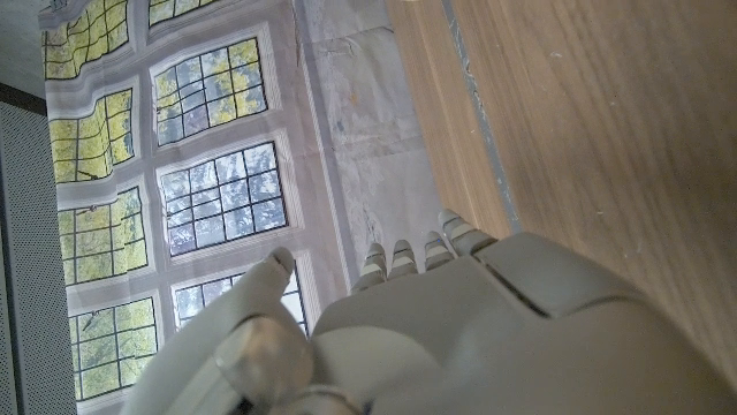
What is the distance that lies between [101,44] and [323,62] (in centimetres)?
61.3

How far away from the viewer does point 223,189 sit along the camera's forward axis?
0.541 m

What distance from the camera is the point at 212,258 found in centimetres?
53.0

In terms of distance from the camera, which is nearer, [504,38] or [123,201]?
[504,38]

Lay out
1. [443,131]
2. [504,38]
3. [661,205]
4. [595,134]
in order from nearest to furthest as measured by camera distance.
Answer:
1. [661,205]
2. [595,134]
3. [504,38]
4. [443,131]

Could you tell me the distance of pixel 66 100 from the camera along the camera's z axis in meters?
0.682

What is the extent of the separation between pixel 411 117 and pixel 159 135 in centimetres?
56.9

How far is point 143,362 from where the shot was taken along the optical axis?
1.803ft

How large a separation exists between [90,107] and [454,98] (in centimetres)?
90.9

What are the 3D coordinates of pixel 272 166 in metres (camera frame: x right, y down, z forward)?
(-0.188, -0.091, 0.530)

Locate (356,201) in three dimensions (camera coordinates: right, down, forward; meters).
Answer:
(-0.013, -0.024, 0.510)

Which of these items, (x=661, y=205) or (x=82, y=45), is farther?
(x=82, y=45)

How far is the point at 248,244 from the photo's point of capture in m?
0.520

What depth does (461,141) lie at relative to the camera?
1.026 ft

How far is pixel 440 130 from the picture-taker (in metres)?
0.389

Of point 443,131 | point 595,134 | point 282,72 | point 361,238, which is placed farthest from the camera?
point 282,72

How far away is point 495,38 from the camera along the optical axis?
192 mm

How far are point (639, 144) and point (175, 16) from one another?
864 millimetres

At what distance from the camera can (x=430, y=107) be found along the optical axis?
0.411 meters

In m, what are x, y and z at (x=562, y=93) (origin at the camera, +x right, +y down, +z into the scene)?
(0.112, -0.062, 0.143)

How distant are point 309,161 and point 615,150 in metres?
0.469

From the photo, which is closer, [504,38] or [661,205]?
[661,205]

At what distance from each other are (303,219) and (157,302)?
36.6cm
